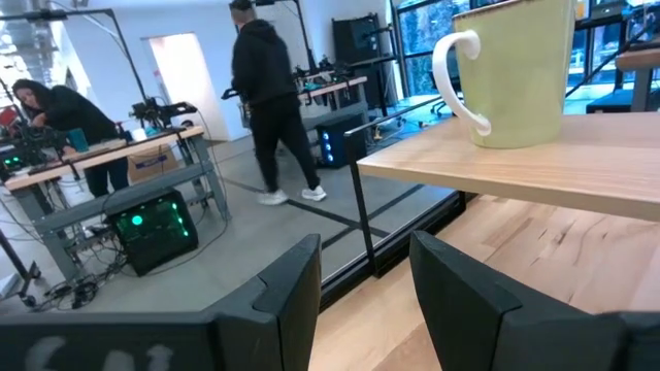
how should the end effector move to reach the handle near (466, 39), relative to itself
[millimetres] Roughly is fine.
Answer: right: 99, up: 78, forward: 203
left shift needed to align gripper with the mug near (512, 36)? Answer yes or no.
Answer: No
wrist view, how much up or down to line the jaws with the mug near (512, 36)? [millimetres] Roughly is fine.
Answer: up: 79
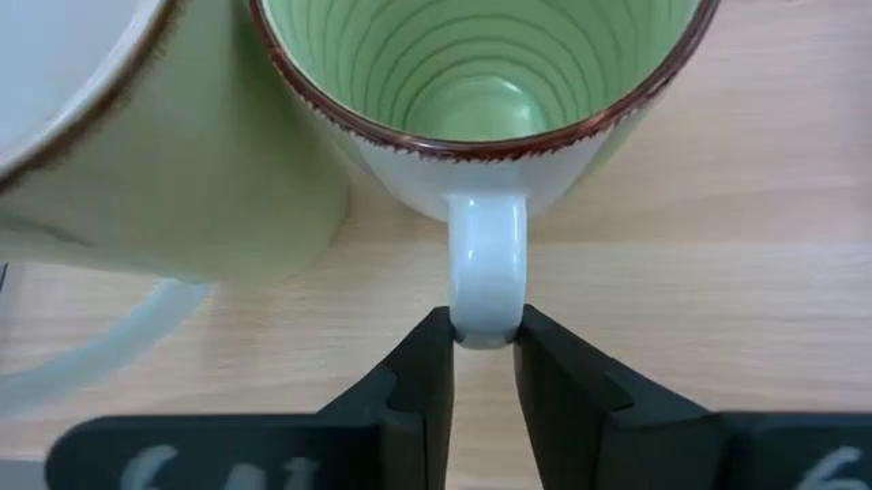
how should the end effector move to reach the mug near (485, 94), relative to itself
[millimetres] Roughly is fine.
Answer: right: 5, up: 54, forward: 64
wrist view, how much up or down to line the jaws with the handle near (485, 215)? [millimetres] Roughly is fine.
Answer: up: 33
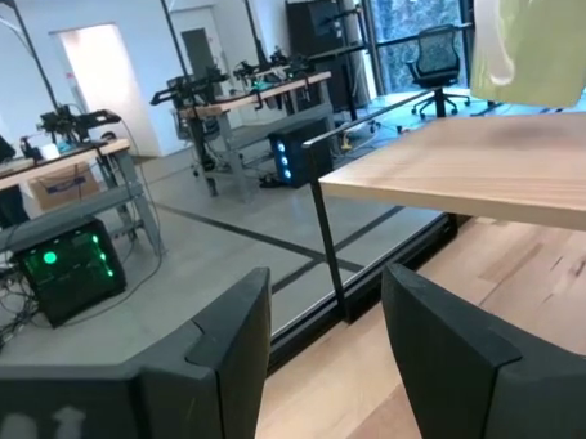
how should the end effector move to reach the light green mug, relative to itself
[millimetres] Roughly is fine.
Answer: right: 151, up: 83, forward: 189
